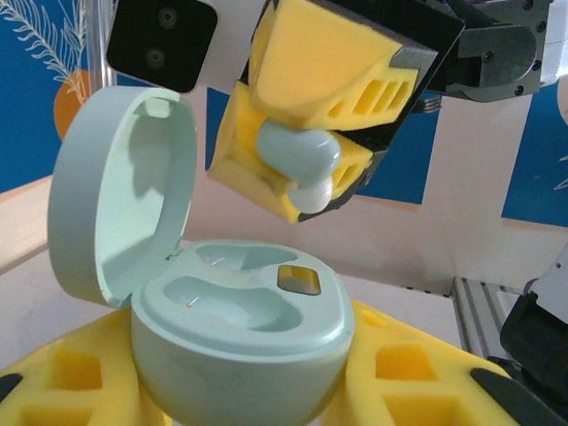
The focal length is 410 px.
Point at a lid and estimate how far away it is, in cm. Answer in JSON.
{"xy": [90, 244], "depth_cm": 8.2}
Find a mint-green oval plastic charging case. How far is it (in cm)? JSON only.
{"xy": [204, 304], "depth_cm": 8.5}
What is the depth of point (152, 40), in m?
0.173
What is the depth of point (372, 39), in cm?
10.1
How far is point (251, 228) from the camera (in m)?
0.843
